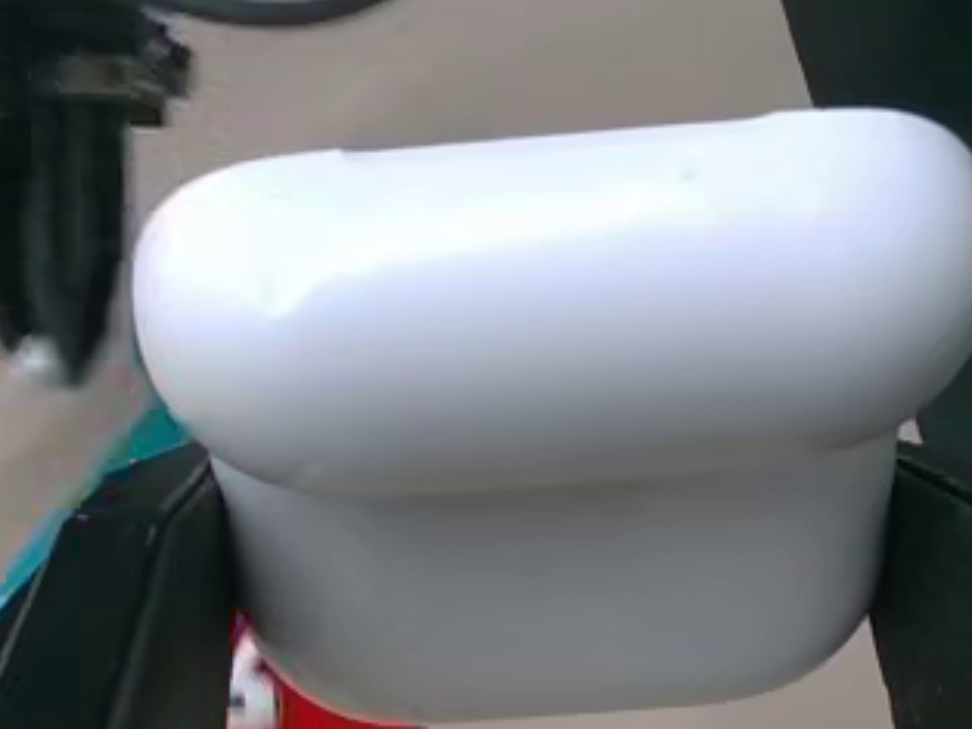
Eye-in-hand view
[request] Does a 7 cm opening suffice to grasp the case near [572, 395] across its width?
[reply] yes
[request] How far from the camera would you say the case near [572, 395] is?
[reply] ~7 cm
